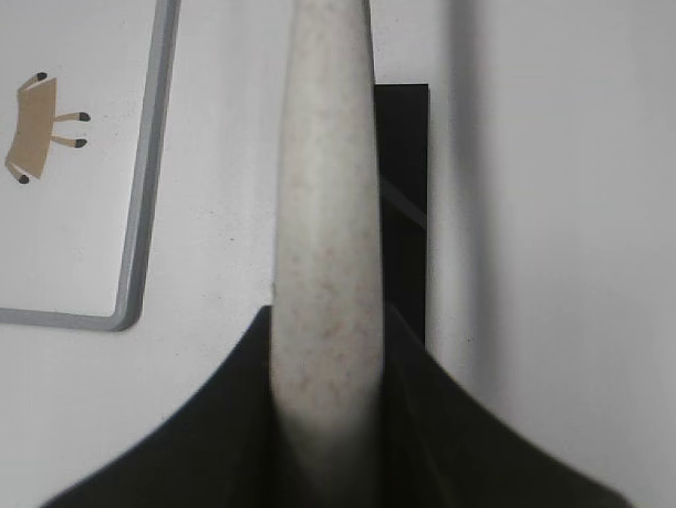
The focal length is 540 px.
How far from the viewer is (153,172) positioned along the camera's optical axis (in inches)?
12.31

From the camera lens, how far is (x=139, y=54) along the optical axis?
12.41 inches

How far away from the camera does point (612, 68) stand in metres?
0.29

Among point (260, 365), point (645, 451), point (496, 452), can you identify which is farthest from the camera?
point (645, 451)

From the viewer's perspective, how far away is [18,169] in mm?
316

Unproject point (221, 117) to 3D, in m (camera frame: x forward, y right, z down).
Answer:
(0.313, -0.068, -0.079)

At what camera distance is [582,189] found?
0.29 m

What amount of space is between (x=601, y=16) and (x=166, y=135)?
25.3cm

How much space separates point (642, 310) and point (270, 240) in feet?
0.65

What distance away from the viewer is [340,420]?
0.09 meters

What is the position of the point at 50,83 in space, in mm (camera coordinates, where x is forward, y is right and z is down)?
(319, -170, -101)

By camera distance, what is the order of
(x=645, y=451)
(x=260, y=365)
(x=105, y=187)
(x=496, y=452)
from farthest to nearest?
(x=105, y=187)
(x=645, y=451)
(x=260, y=365)
(x=496, y=452)

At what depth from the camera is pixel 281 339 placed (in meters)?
0.09

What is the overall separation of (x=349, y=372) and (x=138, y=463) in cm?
3.4

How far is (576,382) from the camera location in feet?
0.93

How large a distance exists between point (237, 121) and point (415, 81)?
10.4 cm

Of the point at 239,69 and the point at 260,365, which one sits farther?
the point at 239,69

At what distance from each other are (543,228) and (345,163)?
0.23m

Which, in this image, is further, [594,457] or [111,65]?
[111,65]

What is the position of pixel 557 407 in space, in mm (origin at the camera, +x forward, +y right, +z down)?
(282, 111, 78)

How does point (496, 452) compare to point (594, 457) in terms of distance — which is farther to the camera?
point (594, 457)

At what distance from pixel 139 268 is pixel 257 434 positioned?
25.2cm

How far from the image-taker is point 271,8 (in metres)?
0.32
